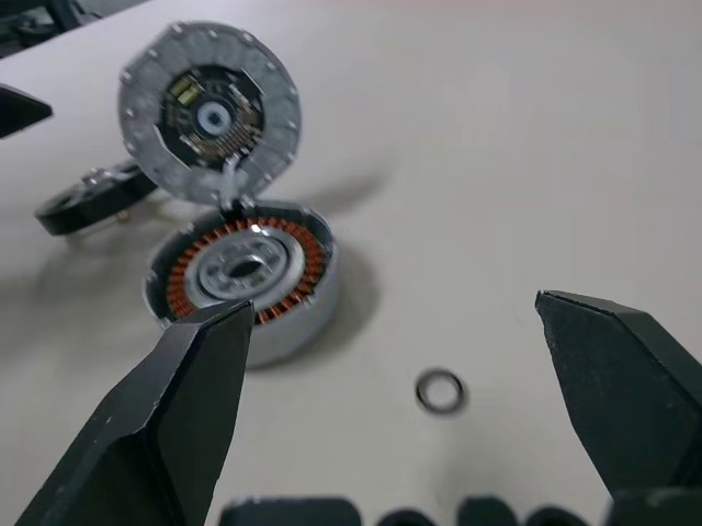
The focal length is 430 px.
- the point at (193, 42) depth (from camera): 0.211 metres
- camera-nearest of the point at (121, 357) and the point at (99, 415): the point at (99, 415)
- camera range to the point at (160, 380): 0.066 metres
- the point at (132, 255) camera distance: 0.257 metres
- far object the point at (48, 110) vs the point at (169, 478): the point at (48, 110)
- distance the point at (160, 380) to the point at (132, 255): 0.217 metres
